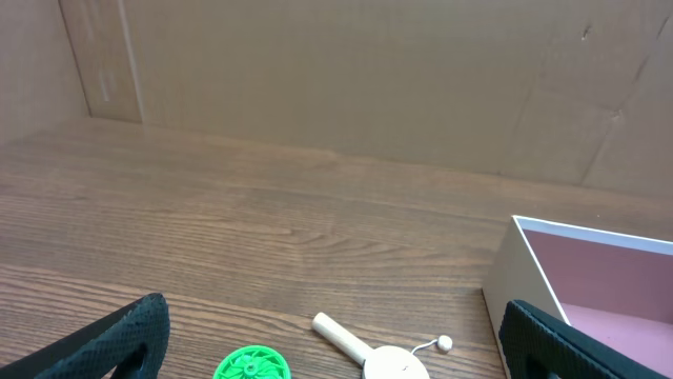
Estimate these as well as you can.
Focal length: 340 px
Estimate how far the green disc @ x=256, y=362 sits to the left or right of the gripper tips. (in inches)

2 to the left

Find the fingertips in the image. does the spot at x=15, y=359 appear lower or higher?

lower

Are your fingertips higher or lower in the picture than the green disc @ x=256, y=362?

higher

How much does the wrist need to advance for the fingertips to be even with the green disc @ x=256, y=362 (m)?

0.09

